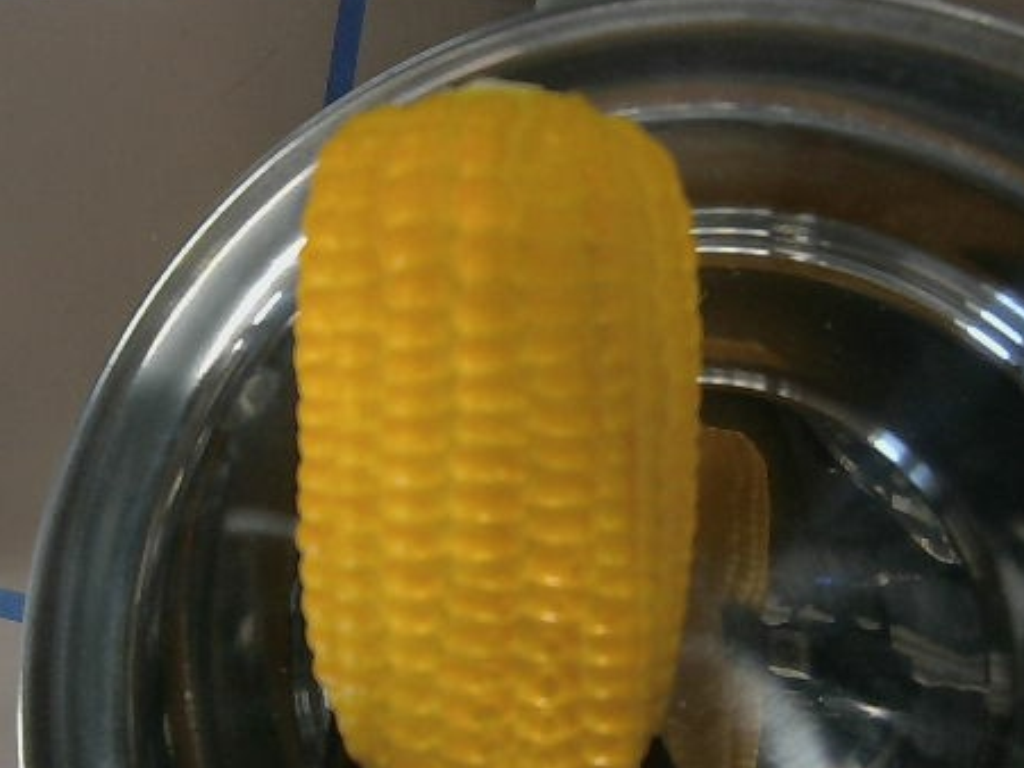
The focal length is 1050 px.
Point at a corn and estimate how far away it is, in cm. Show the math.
Pixel: (498, 316)
Opposite edges: (298, 499), (693, 499)
Apparent size = 693 - 298 = 395 px
True size ~ 5.1 cm
Depth = focal length * true size / apparent size = 1050 * 5.1 / 395 = 13.6 cm
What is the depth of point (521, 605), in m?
0.13
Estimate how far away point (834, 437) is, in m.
0.24
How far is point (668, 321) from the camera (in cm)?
13.3
